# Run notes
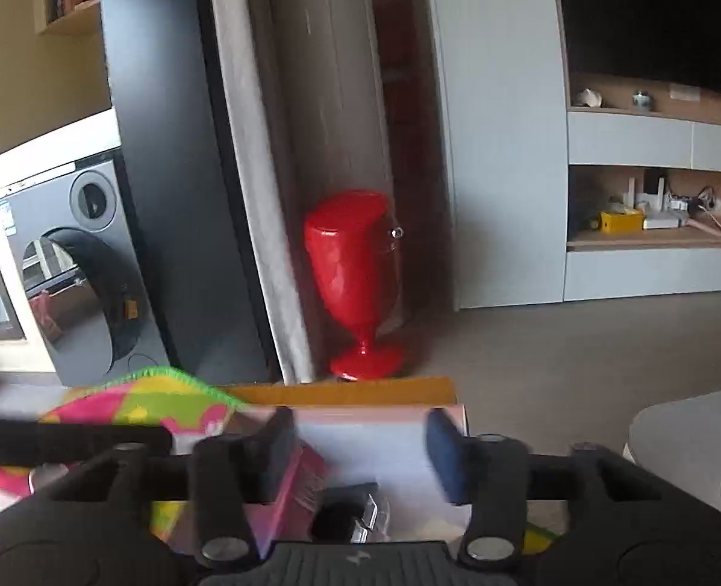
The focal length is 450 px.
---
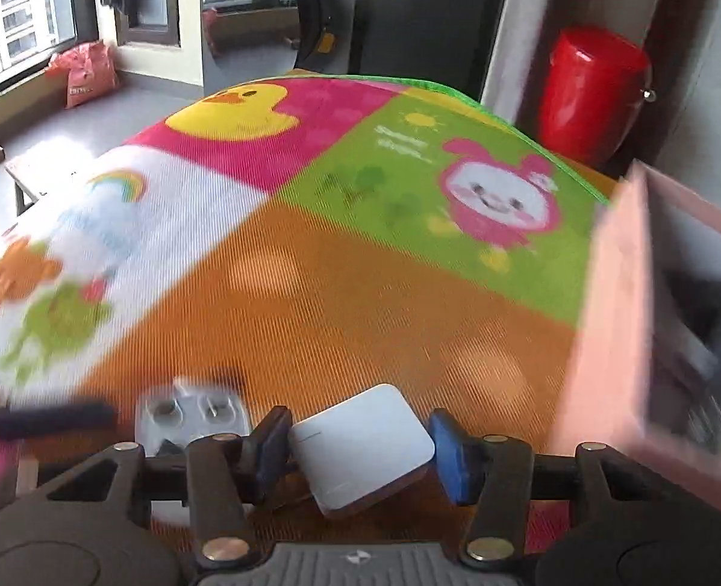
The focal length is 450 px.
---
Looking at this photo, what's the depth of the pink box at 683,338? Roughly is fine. 0.2 m
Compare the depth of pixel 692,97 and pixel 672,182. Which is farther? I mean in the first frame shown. pixel 672,182
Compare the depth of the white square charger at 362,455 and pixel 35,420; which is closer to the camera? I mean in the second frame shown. the white square charger at 362,455
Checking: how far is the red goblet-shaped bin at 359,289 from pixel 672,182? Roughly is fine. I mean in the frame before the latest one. 1.6 m
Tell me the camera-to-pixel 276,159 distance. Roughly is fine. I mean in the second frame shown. 0.3 m
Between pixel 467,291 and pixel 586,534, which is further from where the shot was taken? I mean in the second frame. pixel 467,291
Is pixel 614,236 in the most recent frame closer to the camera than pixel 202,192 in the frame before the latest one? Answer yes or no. yes
